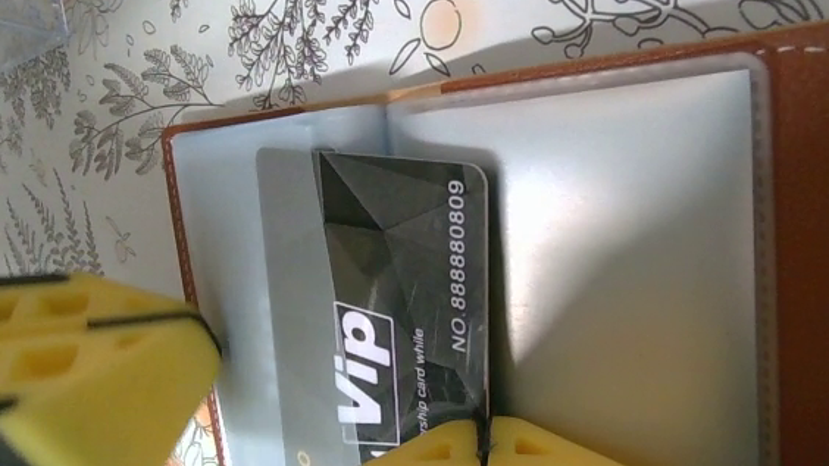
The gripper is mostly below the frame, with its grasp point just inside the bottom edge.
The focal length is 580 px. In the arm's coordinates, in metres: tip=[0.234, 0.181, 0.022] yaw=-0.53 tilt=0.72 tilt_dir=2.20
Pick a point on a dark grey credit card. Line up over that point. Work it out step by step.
Dark grey credit card: at (396, 263)
Where the gripper would land: (523, 419)
Error right in the picture ≈ -0.015 m
Error up in the picture ≈ 0.029 m
Picture right, in the arm's axes = (cos(yaw), sin(yaw)) = (cos(-0.53), sin(-0.53)) = (0.863, -0.506)
Picture up, in the arm's axes = (-sin(yaw), cos(yaw)) = (0.506, 0.863)
Move = error right × picture right + error up × picture up = -0.015 × (0.863, -0.506) + 0.029 × (0.506, 0.863) = (0.002, 0.033) m
Goal = tip + move = (0.234, 0.181) + (0.002, 0.033) = (0.236, 0.214) m
Distance to move = √(0.002² + 0.033²) = 0.033 m
Lined up before the move (within 0.02 m)? 0.033 ≥ 0.02, so no
